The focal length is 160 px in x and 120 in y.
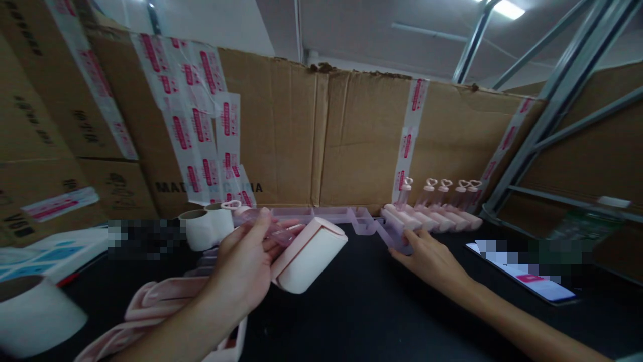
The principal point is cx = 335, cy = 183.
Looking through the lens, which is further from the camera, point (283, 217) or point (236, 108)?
point (283, 217)

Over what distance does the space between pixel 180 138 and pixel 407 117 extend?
525 mm

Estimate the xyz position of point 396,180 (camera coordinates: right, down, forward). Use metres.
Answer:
(0.188, -0.011, 0.502)

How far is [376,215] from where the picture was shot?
55.0cm

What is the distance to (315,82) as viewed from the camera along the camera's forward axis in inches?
13.61

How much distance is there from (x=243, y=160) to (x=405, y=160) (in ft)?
1.430

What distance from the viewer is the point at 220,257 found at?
183mm

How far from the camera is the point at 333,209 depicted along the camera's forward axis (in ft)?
1.651

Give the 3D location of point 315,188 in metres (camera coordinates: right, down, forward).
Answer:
(-0.054, 0.020, 0.462)

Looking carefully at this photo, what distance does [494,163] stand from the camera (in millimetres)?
549

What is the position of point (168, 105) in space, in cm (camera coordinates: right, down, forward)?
(-32.2, -19.9, 31.8)

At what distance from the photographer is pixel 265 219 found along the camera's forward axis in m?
0.219

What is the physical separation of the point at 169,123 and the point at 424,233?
0.599 m

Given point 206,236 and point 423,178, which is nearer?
point 206,236

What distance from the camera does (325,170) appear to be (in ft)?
1.471

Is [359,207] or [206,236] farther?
[359,207]

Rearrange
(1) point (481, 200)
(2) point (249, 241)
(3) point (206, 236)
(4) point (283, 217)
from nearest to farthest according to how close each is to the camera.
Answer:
(2) point (249, 241) → (3) point (206, 236) → (4) point (283, 217) → (1) point (481, 200)

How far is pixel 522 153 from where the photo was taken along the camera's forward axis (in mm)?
527

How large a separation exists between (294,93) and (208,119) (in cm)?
19.2

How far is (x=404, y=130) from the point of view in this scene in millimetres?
435

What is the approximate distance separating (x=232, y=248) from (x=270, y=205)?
276 mm

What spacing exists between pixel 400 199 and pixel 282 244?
0.359 metres

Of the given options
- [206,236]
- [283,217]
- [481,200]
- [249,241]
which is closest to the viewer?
[249,241]
